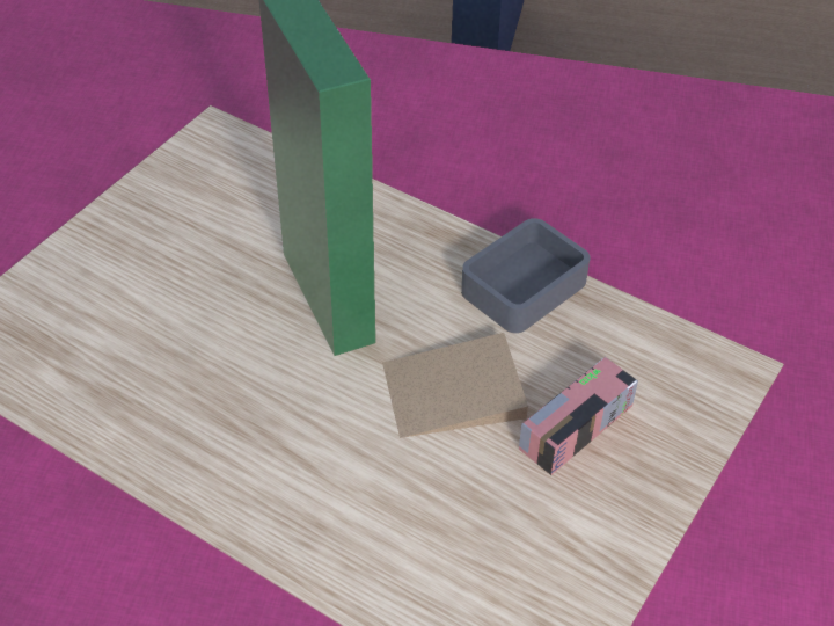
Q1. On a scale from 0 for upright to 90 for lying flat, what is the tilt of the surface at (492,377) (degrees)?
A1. 81 degrees

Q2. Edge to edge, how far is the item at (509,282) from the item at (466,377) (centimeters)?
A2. 1.4 cm

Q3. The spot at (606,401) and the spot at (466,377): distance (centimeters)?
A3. 10.1 cm

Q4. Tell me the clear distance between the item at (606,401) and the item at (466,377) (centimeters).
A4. 1.4 cm

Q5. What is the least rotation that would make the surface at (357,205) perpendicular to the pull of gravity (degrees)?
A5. 90 degrees

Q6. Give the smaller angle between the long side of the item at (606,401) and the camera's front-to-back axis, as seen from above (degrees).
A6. 45 degrees

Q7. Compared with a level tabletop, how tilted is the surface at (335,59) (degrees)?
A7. 0 degrees

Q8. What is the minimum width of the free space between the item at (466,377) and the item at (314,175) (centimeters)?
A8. 1.8 cm

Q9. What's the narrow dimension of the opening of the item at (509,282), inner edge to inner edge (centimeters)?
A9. 5.4 cm

